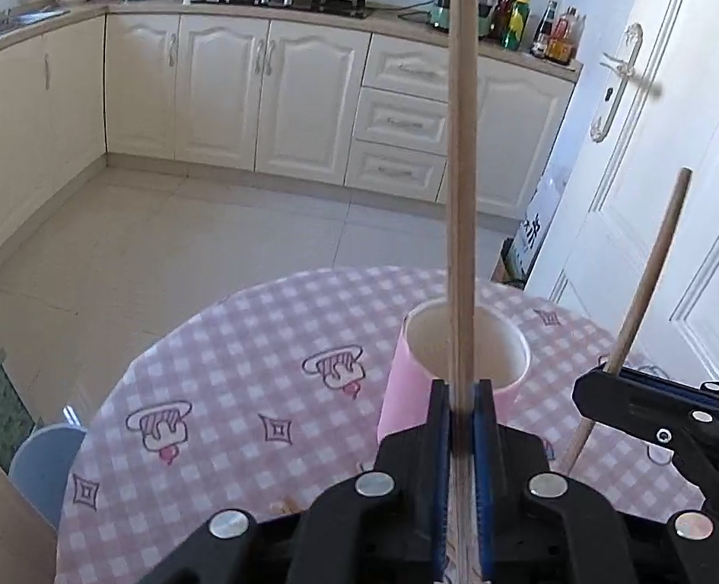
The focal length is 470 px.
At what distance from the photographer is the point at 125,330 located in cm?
128.5

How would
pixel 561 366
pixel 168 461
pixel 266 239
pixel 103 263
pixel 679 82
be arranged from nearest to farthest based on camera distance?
pixel 168 461 → pixel 561 366 → pixel 679 82 → pixel 103 263 → pixel 266 239

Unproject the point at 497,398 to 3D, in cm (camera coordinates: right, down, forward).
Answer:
(7.4, 5.9, 24.5)

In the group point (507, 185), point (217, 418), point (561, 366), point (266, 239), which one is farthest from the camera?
point (507, 185)

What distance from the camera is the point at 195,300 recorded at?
1.427 m

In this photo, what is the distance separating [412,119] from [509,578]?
6.045 feet

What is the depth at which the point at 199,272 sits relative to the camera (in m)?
1.530

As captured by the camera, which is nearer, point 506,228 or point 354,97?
point 354,97

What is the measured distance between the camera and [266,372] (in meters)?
0.371

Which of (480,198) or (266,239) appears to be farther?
(480,198)

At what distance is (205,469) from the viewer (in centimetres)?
29.6

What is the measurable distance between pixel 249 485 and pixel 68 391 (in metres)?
1.089

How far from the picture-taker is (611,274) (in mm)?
735

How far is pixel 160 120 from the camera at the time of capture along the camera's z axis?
6.115ft

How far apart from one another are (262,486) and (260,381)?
0.092m

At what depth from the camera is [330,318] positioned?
428 millimetres

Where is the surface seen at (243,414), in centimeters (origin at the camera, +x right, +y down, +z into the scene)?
(-9.0, 9.0, 33.8)

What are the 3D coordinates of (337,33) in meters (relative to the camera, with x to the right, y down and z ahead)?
(-0.123, -0.954, 1.575)

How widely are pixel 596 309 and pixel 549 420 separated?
0.502m

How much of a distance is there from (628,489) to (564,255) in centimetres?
67.6

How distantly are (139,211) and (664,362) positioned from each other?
1.840m

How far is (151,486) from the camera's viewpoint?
0.278m

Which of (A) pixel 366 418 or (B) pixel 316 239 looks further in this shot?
(B) pixel 316 239
